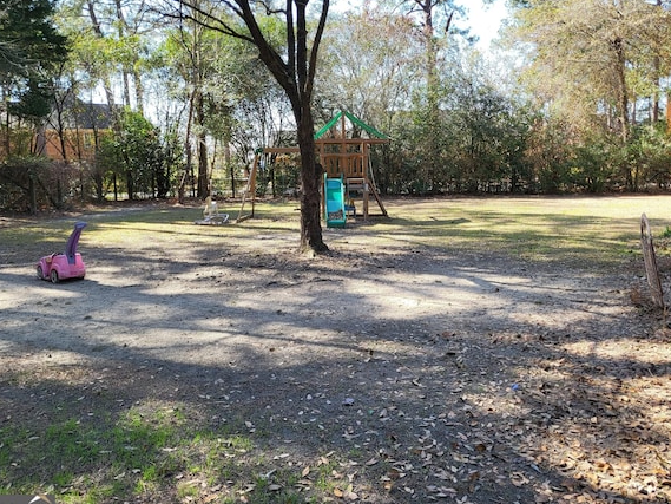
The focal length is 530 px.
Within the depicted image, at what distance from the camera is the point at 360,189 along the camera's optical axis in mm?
13595

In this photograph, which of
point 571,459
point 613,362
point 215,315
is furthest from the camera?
point 215,315

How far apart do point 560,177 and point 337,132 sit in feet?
30.7

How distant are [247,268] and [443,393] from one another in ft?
15.3

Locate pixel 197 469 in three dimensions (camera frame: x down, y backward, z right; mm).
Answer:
(1039, -2592, -660)

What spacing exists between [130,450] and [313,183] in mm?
5634

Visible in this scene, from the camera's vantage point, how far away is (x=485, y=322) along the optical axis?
193 inches

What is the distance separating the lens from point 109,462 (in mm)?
2649

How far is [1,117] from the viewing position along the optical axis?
2019 cm

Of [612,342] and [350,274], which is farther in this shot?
[350,274]

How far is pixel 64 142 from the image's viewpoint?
22342mm

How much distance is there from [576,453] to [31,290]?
614cm

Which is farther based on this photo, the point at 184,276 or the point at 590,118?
the point at 590,118

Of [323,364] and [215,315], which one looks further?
[215,315]

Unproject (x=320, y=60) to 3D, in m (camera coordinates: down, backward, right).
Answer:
(-7.46, -20.62, -0.59)

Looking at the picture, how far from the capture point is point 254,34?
23.7ft

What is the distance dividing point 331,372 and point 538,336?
1.85m

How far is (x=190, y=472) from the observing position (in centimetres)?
256

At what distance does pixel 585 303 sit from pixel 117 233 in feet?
31.8

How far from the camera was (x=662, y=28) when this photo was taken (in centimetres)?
2045

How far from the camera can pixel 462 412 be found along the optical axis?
125 inches

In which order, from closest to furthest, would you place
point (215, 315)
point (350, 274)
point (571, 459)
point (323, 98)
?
point (571, 459) → point (215, 315) → point (350, 274) → point (323, 98)

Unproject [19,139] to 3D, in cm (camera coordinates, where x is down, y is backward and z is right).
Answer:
(-418, -1999, -1175)
